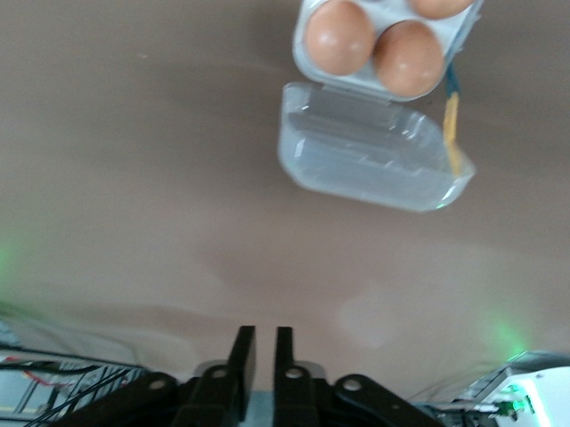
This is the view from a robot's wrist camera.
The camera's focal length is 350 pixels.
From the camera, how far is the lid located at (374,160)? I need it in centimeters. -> 15.7
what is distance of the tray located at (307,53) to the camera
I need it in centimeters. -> 21.3
